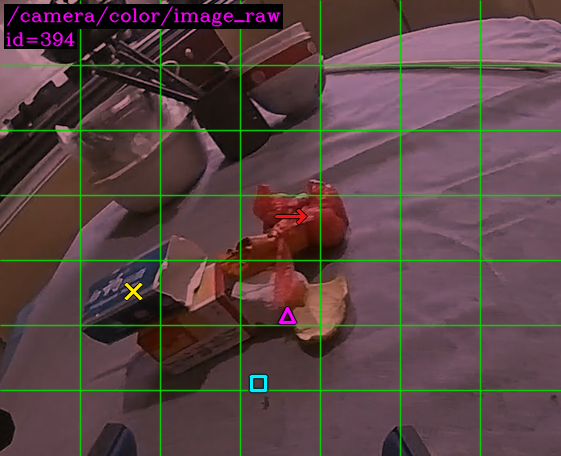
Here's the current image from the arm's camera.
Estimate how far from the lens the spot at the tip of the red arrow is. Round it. 37 cm
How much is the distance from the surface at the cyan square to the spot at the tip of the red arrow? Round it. 13 cm
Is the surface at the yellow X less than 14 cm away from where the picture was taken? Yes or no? no
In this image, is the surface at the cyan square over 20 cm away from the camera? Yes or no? yes
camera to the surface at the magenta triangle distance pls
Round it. 34 cm
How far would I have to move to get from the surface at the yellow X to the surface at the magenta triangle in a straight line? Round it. 11 cm
